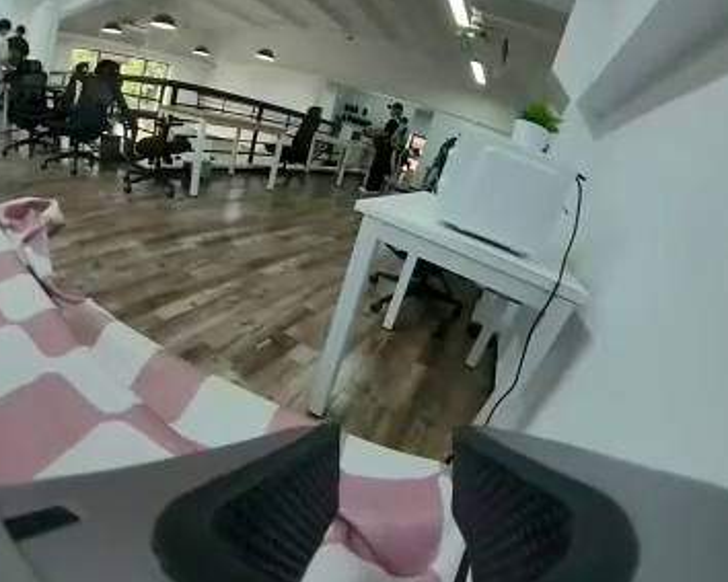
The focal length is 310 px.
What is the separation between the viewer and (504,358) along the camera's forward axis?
1389mm

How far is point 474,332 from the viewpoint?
1.835 meters

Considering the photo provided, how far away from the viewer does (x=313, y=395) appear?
1.029 m

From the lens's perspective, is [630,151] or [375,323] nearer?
[630,151]

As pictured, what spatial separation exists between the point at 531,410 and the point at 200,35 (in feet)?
22.915

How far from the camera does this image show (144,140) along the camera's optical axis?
2221 mm

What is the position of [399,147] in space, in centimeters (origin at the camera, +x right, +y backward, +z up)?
(52.9, -444.4, 221.3)

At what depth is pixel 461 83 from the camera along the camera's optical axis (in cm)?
388.8

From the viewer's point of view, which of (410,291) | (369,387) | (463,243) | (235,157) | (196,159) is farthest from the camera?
(235,157)

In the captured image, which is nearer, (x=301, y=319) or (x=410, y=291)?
(x=301, y=319)

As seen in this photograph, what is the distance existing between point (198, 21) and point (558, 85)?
20.354 feet

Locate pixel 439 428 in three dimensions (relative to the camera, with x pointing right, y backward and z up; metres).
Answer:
(0.284, -1.135, -0.539)

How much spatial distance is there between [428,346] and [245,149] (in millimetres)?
3996

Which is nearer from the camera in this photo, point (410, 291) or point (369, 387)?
point (369, 387)

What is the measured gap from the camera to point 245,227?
2367 mm

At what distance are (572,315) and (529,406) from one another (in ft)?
0.988

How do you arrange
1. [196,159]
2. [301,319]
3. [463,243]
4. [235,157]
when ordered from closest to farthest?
1. [463,243]
2. [301,319]
3. [196,159]
4. [235,157]

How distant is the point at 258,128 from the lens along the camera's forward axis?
2.980 m

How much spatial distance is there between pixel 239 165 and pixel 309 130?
3.516 feet

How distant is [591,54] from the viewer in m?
1.079

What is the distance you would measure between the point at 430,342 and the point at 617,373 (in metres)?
1.200

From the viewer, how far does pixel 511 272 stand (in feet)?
2.096

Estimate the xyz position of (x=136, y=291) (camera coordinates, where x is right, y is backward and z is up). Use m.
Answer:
(-1.089, -1.331, -0.011)
